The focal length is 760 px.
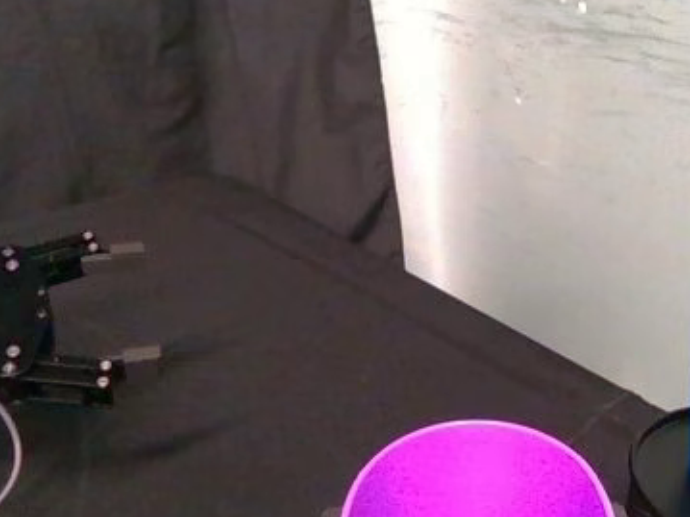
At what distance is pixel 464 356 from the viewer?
53.6 cm

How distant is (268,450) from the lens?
46.2cm

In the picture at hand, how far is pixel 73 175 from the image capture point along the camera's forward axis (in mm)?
854

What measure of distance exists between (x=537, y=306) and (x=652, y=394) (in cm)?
18.7

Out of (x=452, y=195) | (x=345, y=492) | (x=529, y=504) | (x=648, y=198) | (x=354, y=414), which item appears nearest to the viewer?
(x=529, y=504)

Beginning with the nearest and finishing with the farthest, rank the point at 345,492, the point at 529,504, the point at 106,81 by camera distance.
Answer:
the point at 529,504
the point at 345,492
the point at 106,81

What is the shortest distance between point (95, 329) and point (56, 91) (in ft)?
1.062

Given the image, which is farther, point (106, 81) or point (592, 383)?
point (106, 81)

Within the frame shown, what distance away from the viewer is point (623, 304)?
32.28 inches

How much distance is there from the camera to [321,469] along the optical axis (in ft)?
1.452

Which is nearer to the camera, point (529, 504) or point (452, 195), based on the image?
point (529, 504)

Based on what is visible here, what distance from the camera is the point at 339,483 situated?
0.432 m

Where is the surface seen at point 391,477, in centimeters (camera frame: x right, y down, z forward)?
(1.0, 4.6, 15.7)

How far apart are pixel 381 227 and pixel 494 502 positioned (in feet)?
2.714

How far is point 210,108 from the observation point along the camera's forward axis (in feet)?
2.954

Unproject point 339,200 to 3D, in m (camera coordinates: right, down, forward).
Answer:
(-0.005, -0.072, 0.963)

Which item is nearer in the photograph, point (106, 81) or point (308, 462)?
point (308, 462)

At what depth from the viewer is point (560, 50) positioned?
0.795 metres

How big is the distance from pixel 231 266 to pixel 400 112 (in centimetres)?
47.3

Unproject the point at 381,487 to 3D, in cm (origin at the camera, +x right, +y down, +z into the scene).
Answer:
(0.8, 4.8, 15.6)

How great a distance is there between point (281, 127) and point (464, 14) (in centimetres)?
25.7

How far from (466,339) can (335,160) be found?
0.442 meters

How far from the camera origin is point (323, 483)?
0.432 meters
